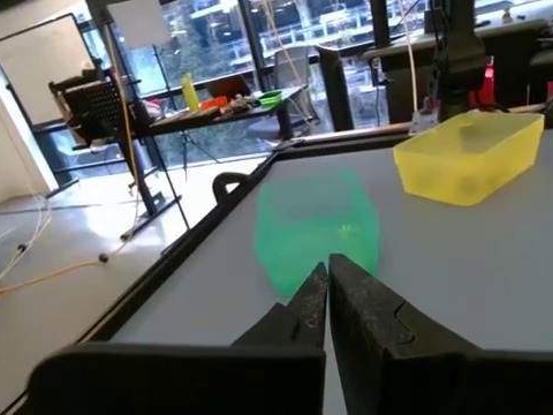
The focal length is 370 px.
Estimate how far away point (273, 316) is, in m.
0.069
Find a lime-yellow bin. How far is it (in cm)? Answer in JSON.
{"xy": [460, 160], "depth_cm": 41.8}
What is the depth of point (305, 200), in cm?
48.9
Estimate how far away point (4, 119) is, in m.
3.962
